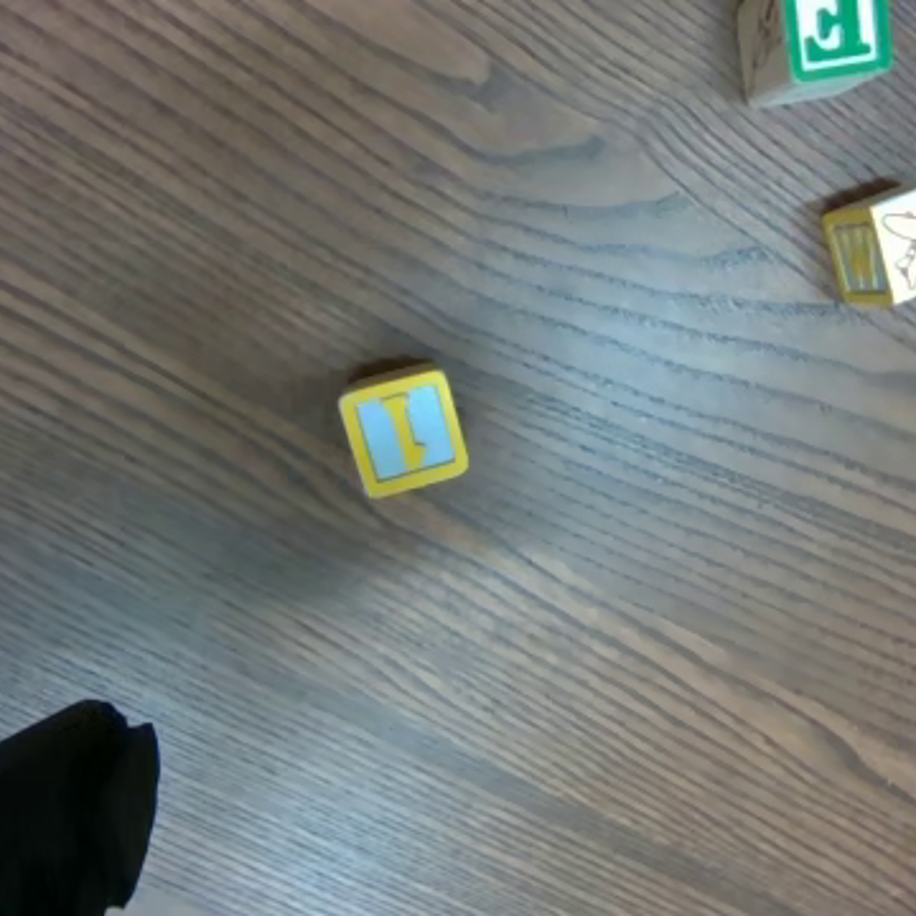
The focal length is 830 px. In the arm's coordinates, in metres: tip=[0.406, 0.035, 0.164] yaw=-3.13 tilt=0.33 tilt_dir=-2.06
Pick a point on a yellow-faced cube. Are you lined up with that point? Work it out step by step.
Yellow-faced cube: at (398, 416)
Where the gripper would land: (445, 478)
Gap right in the image: about -0.015 m
Gap up in the image: about 0.024 m
Image right, in the arm's axes = (cos(yaw), sin(yaw)) = (cos(-3.13), sin(-3.13)) = (-1.000, -0.012)
Image up, in the arm's axes = (-sin(yaw), cos(yaw)) = (0.012, -1.000)
Move = gap right * image right + gap up * image up = -0.015 * (-1.000, -0.012) + 0.024 * (0.012, -1.000) = (0.015, -0.024) m
Target = tip + move = (0.406, 0.035) + (0.015, -0.024) = (0.421, 0.011) m
Length of the move = sqrt(0.015^2 + (-0.024)^2) = 0.028 m
Lined up (within 0.02 m)? 0.028 >= 0.02, so no
